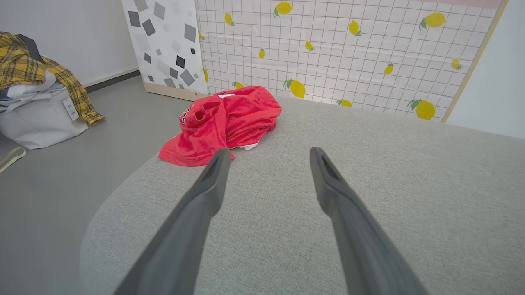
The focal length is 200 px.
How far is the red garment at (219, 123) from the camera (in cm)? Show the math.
True size ≈ 23.2 cm
Opposite edges: (161, 149), (275, 100)
Size in the image = √((275 − 161)² + (149 − 100)²) = 124 px
Distance = focal length × true size / size in the image = 200 × 23.2 / 124 = 37.4 cm
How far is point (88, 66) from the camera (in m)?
1.423
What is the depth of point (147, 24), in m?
1.144
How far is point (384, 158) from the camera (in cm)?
32.7
